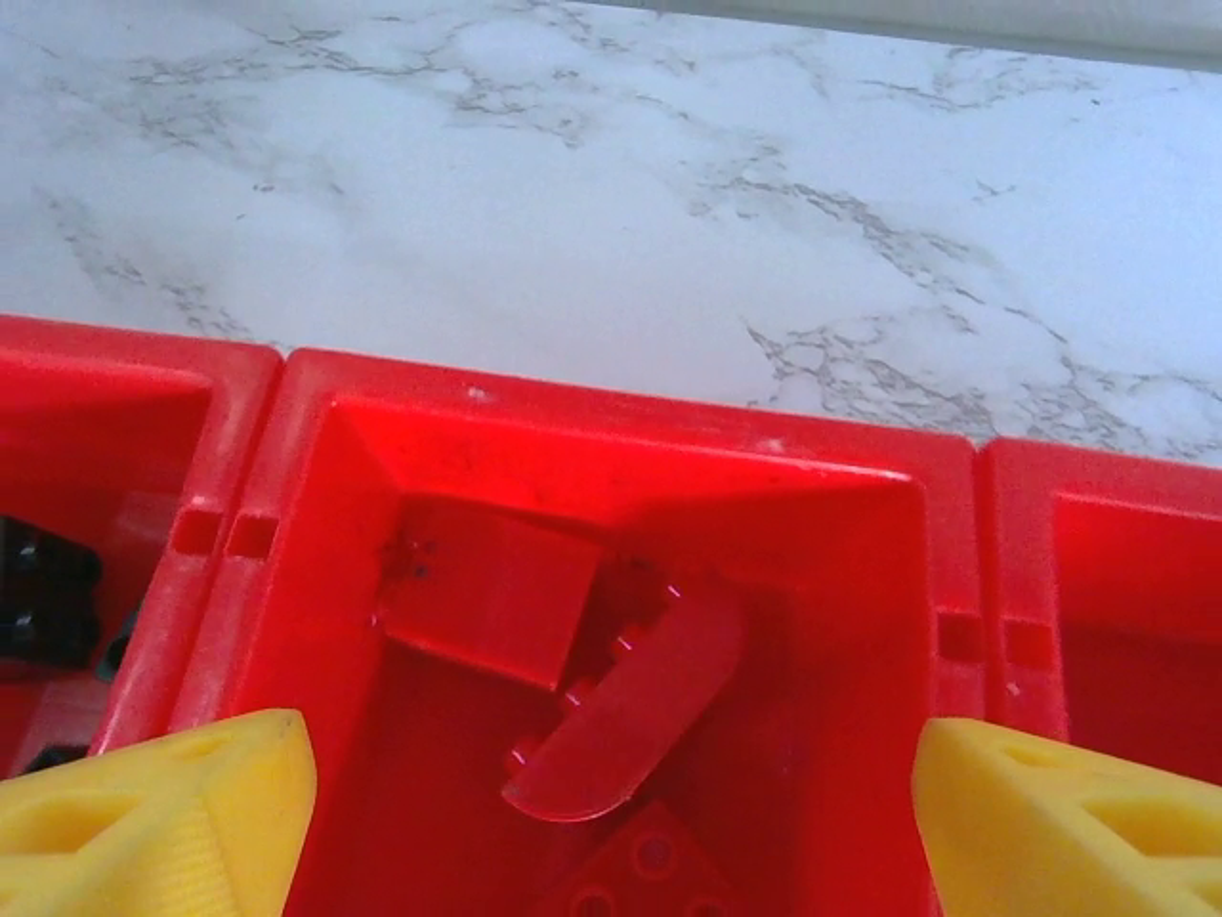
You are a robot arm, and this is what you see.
the small red plastic brick located at (485, 587) width (real): 1.7 in
the small red plastic brick located at (485, 587) camera range: 6.3 in
